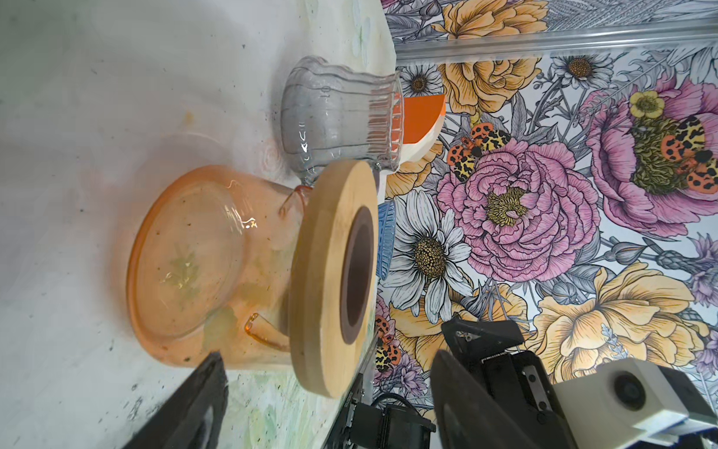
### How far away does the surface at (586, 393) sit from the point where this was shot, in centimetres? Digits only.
24.8

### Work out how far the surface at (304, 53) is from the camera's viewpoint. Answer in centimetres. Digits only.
27.1

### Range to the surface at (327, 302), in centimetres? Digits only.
10.2

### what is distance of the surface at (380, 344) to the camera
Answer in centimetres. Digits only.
90.2

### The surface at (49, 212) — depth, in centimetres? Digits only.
9.7

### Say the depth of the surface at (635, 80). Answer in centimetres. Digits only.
70.3

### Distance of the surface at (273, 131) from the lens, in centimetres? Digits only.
23.3

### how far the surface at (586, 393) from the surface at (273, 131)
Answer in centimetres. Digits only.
30.7

